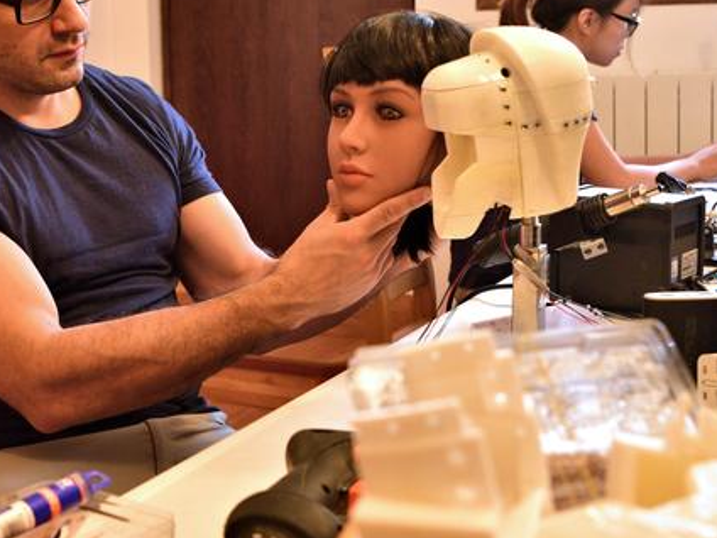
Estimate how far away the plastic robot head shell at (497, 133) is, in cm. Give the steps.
Opposite edges: (476, 31), (474, 232)
True size ≈ 18.2 cm
Size in the image = √((476 − 474)² + (232 − 31)²) = 201 px
Focal length ≈ 1200 px
Distance = focal length × true size / size in the image = 1200 × 18.2 / 201 = 108.7 cm
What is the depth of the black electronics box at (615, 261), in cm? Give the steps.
Opposite edges: (544, 241), (705, 241)
True size ≈ 20.8 cm
Size in the image = 705 − 544 = 161 px
Distance = focal length × true size / size in the image = 1200 × 20.8 / 161 = 155.0 cm
